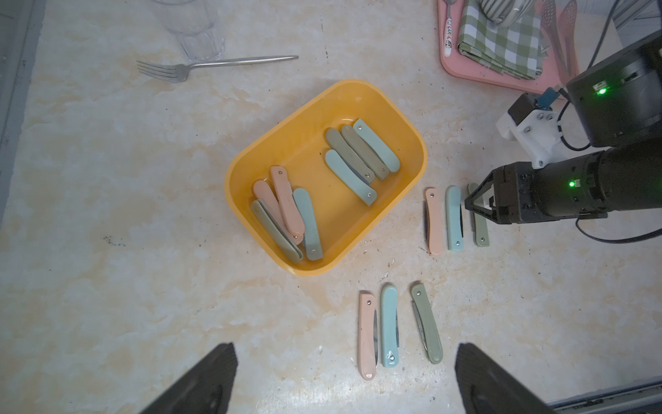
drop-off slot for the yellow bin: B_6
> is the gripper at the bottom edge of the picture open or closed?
it's open, with its two fingers spread wide apart.
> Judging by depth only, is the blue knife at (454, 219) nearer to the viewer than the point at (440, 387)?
nope
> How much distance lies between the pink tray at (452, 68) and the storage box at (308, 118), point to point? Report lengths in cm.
around 30.1 cm
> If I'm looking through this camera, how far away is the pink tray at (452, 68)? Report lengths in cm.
around 42.6 cm
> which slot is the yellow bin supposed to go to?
slot B_6
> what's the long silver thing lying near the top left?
a metal fork
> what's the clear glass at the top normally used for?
drinking from
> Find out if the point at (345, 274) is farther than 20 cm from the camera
yep
